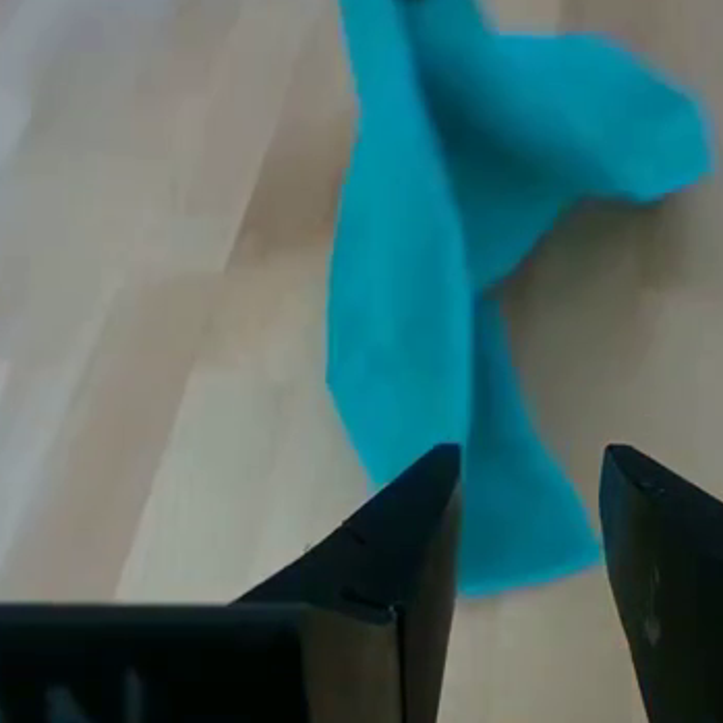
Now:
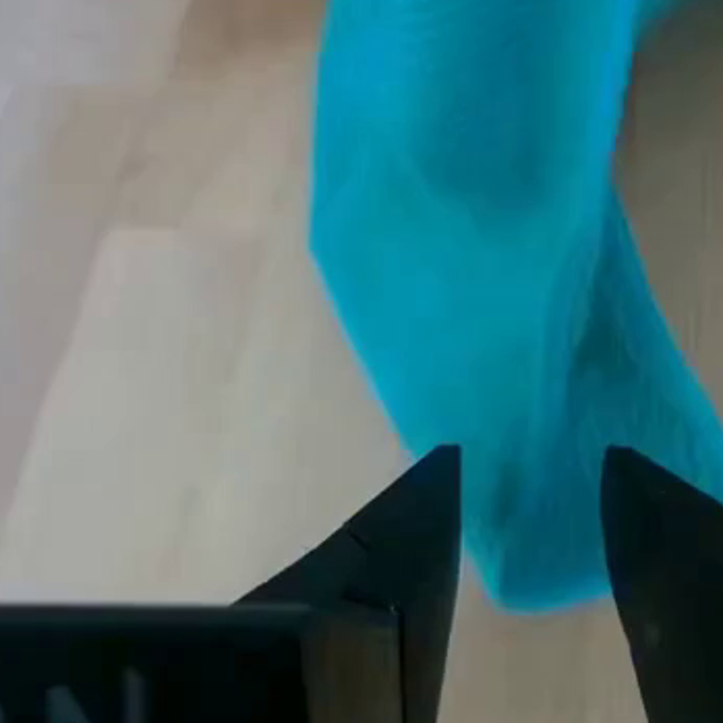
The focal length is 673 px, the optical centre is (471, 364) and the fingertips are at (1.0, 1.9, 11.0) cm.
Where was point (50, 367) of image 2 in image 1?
[156, 459]
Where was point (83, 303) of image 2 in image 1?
[177, 417]
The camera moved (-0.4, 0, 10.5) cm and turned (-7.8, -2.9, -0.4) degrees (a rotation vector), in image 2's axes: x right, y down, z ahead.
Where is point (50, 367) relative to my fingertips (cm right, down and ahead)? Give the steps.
Match in image 1: (156, 459)
Lens distortion: small
Corrected for the turn = (156, 459) rotated by (7.8, 2.9, 0.4) degrees = (199, 364)
Disparity in x = 199 − 50 = 149 px
Pixels from centre = 199 − 471 = -272 px
Depth = (focal length × move right − pixels from centre × move ahead) / disparity = (673 × (-0.4) − (-272) × 10.5) / 149 = (-269.2 − (-2856)) / 149 = 2586.8 / 149 = 17.4 cm
Right of the camera = (x − centre x) × depth / focal length = (50 − 471) × 17.4 / 673 = -10.9 cm
Down from the camera = (y − centre y) × depth / focal length = (367 − 364) × 17.4 / 673 = 0.1 cm
Offset = (right, down, depth) − fingertips = (-10.9, 0.1, 17.4) − (1.0, 1.9, 11.0) = (-11.9, -1.8, 6.4) cm
Between the fingers? no
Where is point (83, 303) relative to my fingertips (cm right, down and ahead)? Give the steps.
Match in image 1: (177, 417)
Lens distortion: small
Corrected for the turn = (177, 417) rotated by (7.8, 2.9, 0.4) degrees = (217, 323)
Disparity in x = 217 − 83 = 134 px
Pixels from centre = 217 − 471 = -254 px
Depth = (focal length × move right − pixels from centre × move ahead) / disparity = (673 × (-0.4) − (-254) × 10.5) / 134 = (-269.2 − (-2667)) / 134 = 2397.8 / 134 = 17.9 cm
Right of the camera = (x − centre x) × depth / focal length = (83 − 471) × 17.9 / 673 = -10.3 cm
Down from the camera = (y − centre y) × depth / focal length = (303 − 364) × 17.9 / 673 = -1.6 cm
Offset = (right, down, depth) − fingertips = (-10.3, -1.6, 17.9) − (1.0, 1.9, 11.0) = (-11.3, -3.5, 6.9) cm
Between the fingers? no
